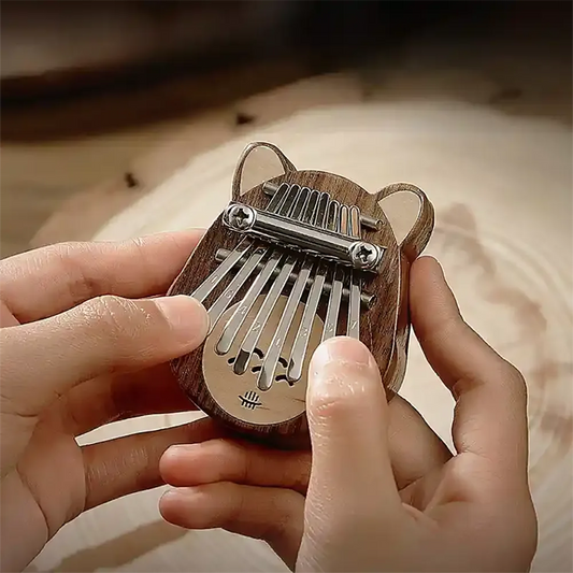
Input: Camera distance of the metal tine at (291, 302), in centimeters?
Output: Around 33.5 centimetres.
Input: Which is farther out, the spot at (20, 241) or the spot at (208, 298)?
Output: The spot at (20, 241).
Input: Need depth of the mini kalimba at (294, 294) from the camera. (Unit: centimeters)
Output: Around 33.5 centimetres.
